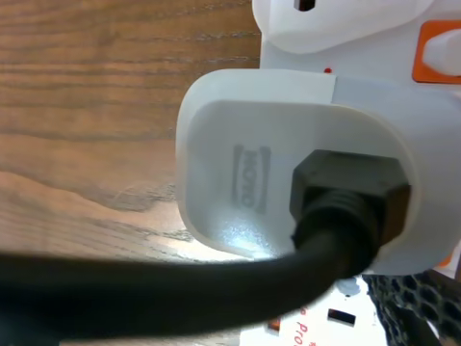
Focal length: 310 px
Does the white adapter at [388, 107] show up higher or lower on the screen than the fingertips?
higher
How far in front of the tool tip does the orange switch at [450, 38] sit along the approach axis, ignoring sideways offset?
1.4 centimeters
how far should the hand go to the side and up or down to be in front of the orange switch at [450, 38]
6.3 centimeters to the right / 6.9 centimeters up
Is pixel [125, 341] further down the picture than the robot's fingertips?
yes
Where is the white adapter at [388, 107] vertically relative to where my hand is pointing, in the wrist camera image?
5.7 centimeters up
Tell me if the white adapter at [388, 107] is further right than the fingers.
yes
